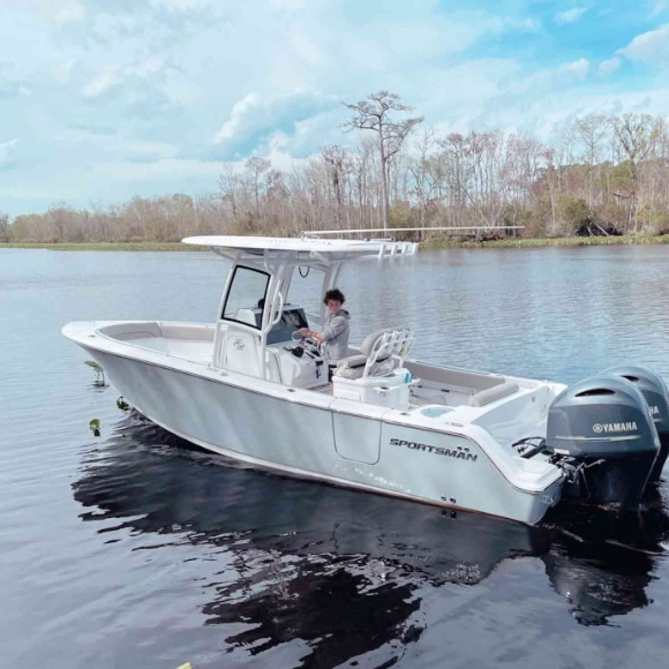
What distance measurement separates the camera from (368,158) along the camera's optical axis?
70.7m

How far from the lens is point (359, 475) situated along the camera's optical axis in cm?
697

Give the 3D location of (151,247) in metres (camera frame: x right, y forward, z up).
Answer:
(-18.31, 69.00, 8.74)

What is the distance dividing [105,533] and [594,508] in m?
4.81

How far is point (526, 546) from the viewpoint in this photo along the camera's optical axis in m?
6.10

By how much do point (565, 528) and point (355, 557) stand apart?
6.55ft

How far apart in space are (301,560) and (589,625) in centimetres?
238

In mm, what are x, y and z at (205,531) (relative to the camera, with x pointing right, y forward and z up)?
(-1261, 6723, -1927)

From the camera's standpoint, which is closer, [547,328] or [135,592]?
[135,592]

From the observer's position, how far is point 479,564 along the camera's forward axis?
5.84 meters

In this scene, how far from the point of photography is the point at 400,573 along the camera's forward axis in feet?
18.8

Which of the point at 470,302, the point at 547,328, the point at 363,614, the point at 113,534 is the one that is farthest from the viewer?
the point at 470,302

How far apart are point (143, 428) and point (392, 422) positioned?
4865 millimetres

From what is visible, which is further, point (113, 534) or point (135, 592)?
point (113, 534)

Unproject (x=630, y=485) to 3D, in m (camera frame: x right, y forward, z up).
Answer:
(2.51, 5.84, -1.28)

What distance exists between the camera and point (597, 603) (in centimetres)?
520

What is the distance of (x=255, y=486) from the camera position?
7637mm

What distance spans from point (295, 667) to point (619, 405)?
3.31 meters

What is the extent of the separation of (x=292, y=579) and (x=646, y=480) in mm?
3101

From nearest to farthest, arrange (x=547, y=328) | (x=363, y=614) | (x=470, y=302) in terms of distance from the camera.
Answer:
(x=363, y=614) < (x=547, y=328) < (x=470, y=302)

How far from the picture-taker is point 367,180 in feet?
233

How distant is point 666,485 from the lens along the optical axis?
7.27 meters
